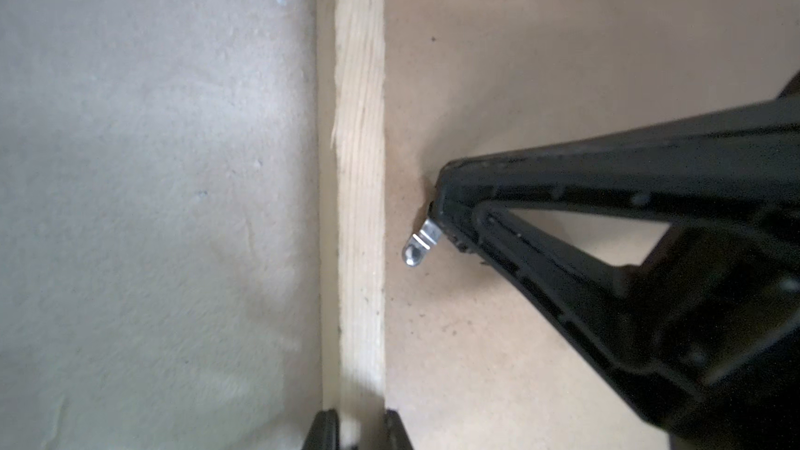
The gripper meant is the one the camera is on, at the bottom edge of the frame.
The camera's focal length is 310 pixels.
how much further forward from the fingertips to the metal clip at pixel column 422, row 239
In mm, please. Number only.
37

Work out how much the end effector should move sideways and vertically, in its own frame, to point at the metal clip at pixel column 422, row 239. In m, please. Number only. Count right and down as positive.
0.023, -0.042

